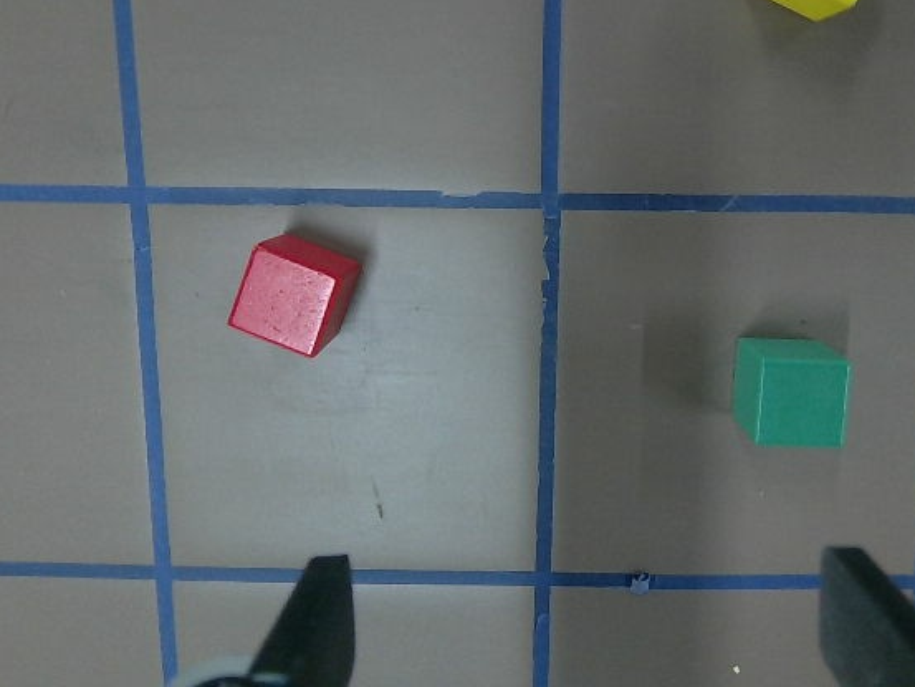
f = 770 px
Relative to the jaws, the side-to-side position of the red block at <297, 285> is 132 millimetres to the left.
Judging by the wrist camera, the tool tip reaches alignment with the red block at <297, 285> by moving up.
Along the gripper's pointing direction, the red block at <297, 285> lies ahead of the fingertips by 254 millimetres.
